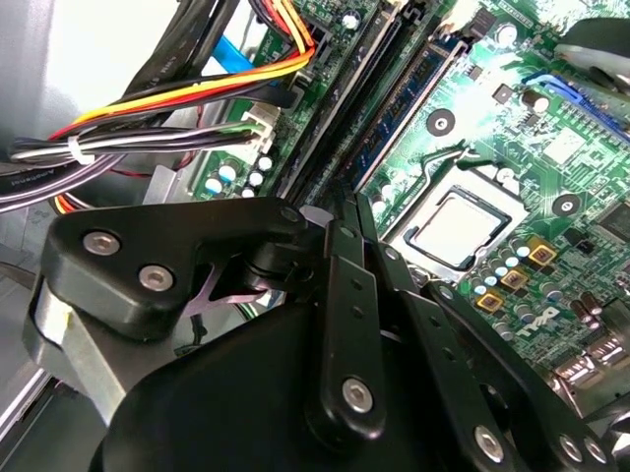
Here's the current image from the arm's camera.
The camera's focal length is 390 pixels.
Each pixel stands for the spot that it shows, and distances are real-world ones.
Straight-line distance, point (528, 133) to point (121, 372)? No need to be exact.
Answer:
7 inches
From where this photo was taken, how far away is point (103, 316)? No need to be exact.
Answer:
3 inches
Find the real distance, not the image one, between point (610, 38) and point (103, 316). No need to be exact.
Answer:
5 inches
